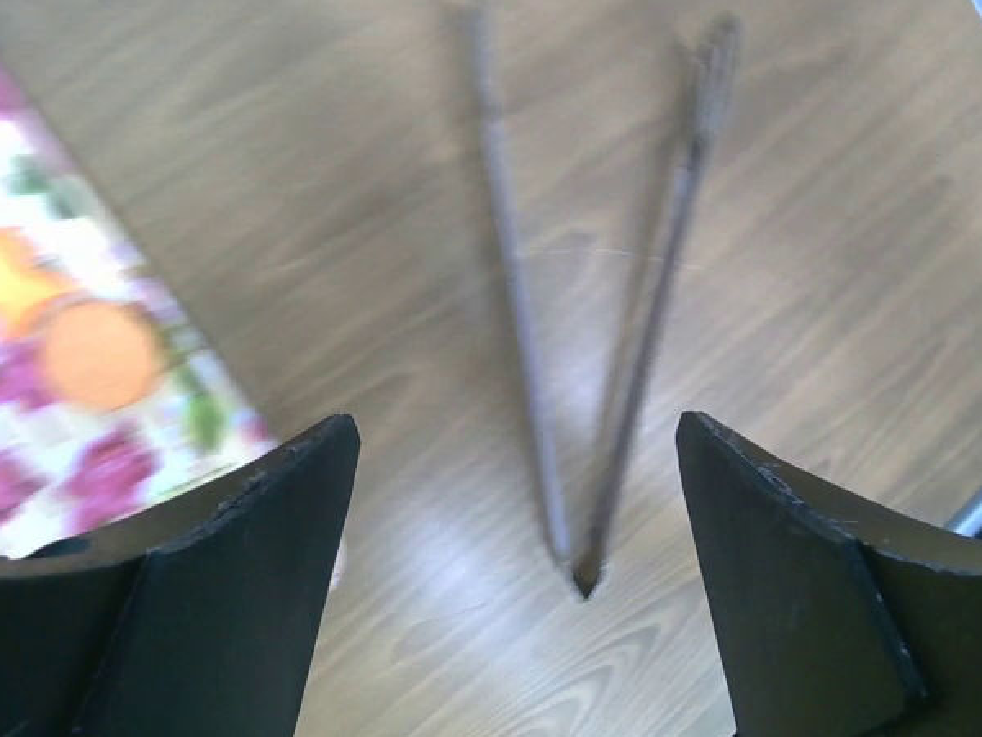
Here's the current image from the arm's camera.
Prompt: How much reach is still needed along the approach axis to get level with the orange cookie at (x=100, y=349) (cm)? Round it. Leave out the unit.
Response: 8

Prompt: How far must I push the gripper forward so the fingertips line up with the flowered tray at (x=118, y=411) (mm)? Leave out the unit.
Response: 64

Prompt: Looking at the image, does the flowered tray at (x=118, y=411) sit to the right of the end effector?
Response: Nope.

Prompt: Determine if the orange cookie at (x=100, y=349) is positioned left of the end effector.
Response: Yep.

